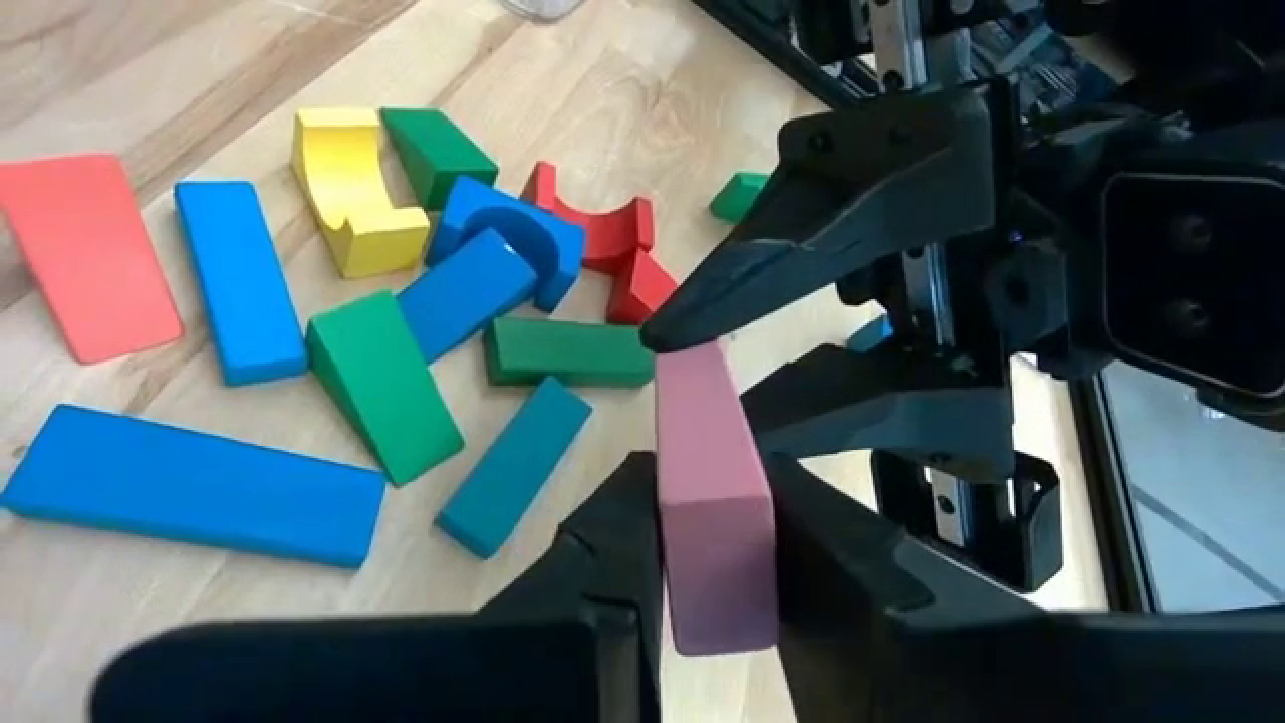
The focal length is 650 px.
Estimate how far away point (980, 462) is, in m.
0.164
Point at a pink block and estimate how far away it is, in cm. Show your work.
Location: (711, 480)
Opposite edges: (661, 503), (769, 493)
Size in pixels = sqrt((769 - 661)**2 + (503 - 493)**2) = 108 px
Real size ~ 1.4 cm
Distance = focal length * real size / size in pixels = 650 * 1.4 / 108 = 8.4 cm
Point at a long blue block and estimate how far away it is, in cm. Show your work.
Location: (117, 472)
Opposite edges: (184, 541), (202, 434)
Size in pixels = sqrt((202 - 184)**2 + (541 - 434)**2) = 109 px
Real size ~ 3.1 cm
Distance = focal length * real size / size in pixels = 650 * 3.1 / 109 = 18.5 cm
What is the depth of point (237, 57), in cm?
27.7
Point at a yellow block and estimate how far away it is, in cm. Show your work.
Location: (376, 233)
Opposite edges: (323, 109), (394, 269)
Size in pixels = sqrt((394 - 323)**2 + (269 - 109)**2) = 175 px
Real size ~ 6.5 cm
Distance = focal length * real size / size in pixels = 650 * 6.5 / 175 = 24.1 cm
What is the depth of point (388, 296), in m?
0.234
